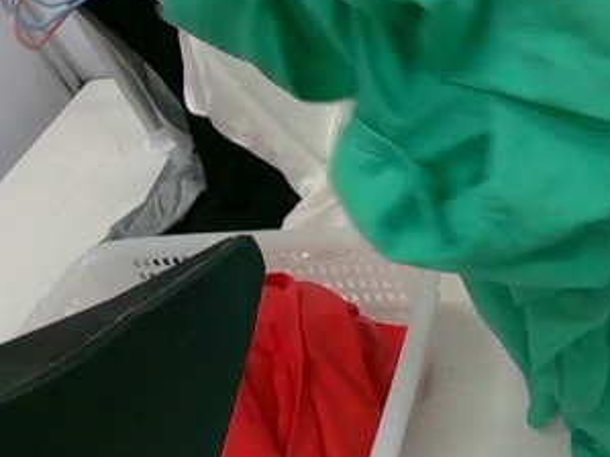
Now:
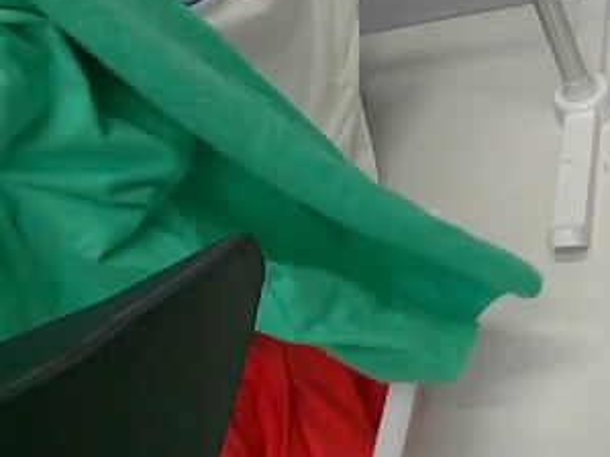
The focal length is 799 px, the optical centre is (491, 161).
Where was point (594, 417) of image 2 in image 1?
hidden
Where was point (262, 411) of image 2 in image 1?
[277, 378]
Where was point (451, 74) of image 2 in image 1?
hidden
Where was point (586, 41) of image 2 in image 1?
hidden
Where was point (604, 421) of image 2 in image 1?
hidden
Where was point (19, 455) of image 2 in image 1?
on the gripper
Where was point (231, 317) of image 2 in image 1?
on the gripper
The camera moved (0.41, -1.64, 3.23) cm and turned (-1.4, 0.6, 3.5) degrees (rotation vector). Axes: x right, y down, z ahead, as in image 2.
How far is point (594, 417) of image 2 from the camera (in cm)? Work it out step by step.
In image 1: hidden, so can't triangulate
Depth by eye ≈ 54.4 cm
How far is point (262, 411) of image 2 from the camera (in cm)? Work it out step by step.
In image 1: (277, 378)
Lens distortion: small
Corrected for the turn = (277, 378) rotated by (1.4, -0.6, -3.5) degrees = (282, 371)
Parallax in y = 371 - 411 = -40 px
Pixels from centre = 371 - 161 = 210 px
Depth = (focal length * move down - pixels from centre * move ahead) / parallax = (799 * (-1.64) - 210 * 3.23) / (-40) = (-1310.36 - 678.3) / (-40) = -1988.66 / (-40) = 49.7 cm
